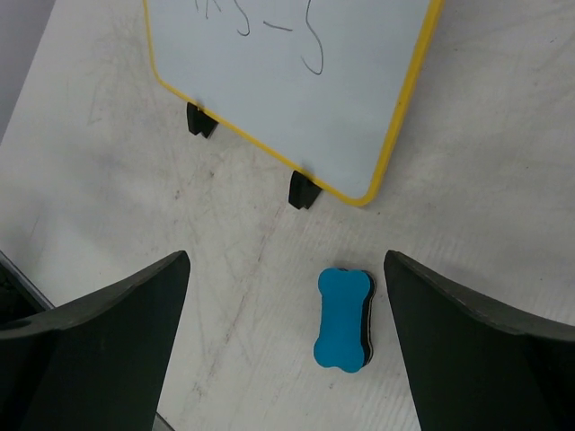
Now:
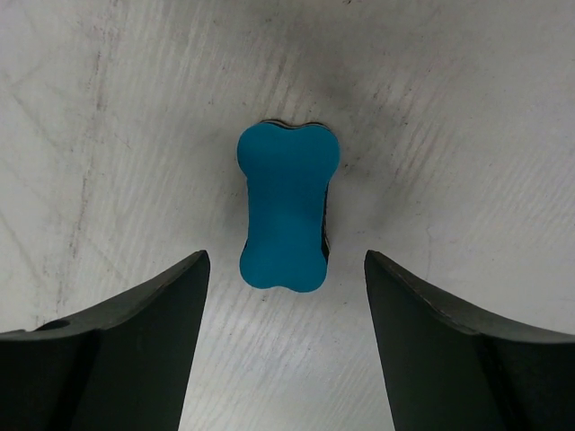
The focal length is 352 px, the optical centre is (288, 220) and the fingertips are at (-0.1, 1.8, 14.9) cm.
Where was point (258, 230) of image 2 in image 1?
[325, 328]
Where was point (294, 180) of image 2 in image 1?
[346, 298]
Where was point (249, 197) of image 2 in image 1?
[322, 307]
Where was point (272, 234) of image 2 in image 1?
[332, 330]
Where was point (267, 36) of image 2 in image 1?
[340, 228]
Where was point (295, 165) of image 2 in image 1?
[346, 289]
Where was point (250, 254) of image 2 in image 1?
[319, 344]
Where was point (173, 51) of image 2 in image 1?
[296, 235]
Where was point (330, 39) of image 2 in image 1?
[370, 230]
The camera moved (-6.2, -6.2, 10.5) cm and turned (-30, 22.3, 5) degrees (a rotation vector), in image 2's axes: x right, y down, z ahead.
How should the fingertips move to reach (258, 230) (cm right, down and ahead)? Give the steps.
Match in image 1: (325, 328)
Lens distortion: small
With the camera's turn undone = (325, 328) rotated by (30, -22.3, -5) degrees = (184, 140)
Parallax in y = 140 - 230 = -90 px
Pixels from centre = 140 - 220 = -80 px
Depth = (focal length * move down - pixels from centre * move ahead) / parallax = (352 * (-6.2) - (-80) * 10.5) / (-90) = (-2182.4 - (-840)) / (-90) = -1342.4 / (-90) = 14.9 cm
Right of the camera = (x - centre x) * depth / focal length = (258 - 288) * 14.9 / 352 = -1.3 cm
Down from the camera = (y - centre y) * depth / focal length = (230 - 220) * 14.9 / 352 = 0.4 cm
From the fingertips = (right, down, depth) - fingertips = (-1.3, 0.4, 14.9) - (-0.1, 1.8, 14.9) = (-1.2, -1.4, 0.0) cm
If I closed now, would that point be between the fingertips? maybe
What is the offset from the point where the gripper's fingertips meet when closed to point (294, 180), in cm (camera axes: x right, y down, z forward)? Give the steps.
Match in image 1: (346, 298)
Lens distortion: small
With the camera's turn undone = (346, 298) rotated by (30, -22.3, -5) degrees = (202, 107)
Parallax in x = 202 - 294 = -92 px
Pixels from centre = 202 - 288 = -86 px
Depth = (focal length * move right - pixels from centre * move ahead) / parallax = (352 * (-6.2) - (-86) * 10.5) / (-92) = (-2182.4 - (-903)) / (-92) = -1279.4 / (-92) = 13.9 cm
Right of the camera = (x - centre x) * depth / focal length = (294 - 288) * 13.9 / 352 = 0.2 cm
Down from the camera = (y - centre y) * depth / focal length = (180 - 220) * 13.9 / 352 = -1.6 cm
From the fingertips = (right, down, depth) - fingertips = (0.2, -1.6, 13.9) - (-0.1, 1.8, 14.9) = (0.3, -3.4, -1.0) cm
If I closed now, would that point be between the fingertips? no
